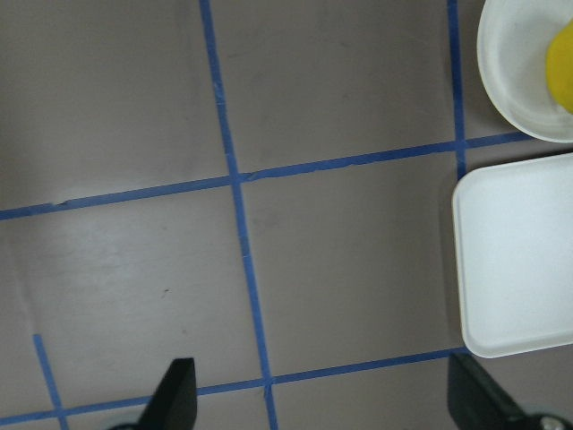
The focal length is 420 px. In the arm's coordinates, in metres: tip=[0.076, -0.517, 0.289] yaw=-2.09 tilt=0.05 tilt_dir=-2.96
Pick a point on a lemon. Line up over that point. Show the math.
Lemon: pixel (560, 53)
Spot straight below the gripper: (291, 229)
Offset right in the image ≈ 0.250 m
Offset up in the image ≈ 0.167 m
Image right, in the arm's axes = (cos(yaw), sin(yaw)) = (cos(-2.09), sin(-2.09)) = (-0.496, -0.868)
Image up, in the arm's axes = (-sin(yaw), cos(yaw)) = (0.868, -0.496)
Move = offset right * image right + offset up * image up = 0.250 * (-0.496, -0.868) + 0.167 * (0.868, -0.496) = (0.021, -0.300) m
Goal = tip + move = (0.076, -0.517) + (0.021, -0.300) = (0.097, -0.817) m
Length of the move = sqrt(0.021^2 + (-0.300)^2) = 0.301 m
Lined up already (within 0.02 m)? 0.301 >= 0.02, so no
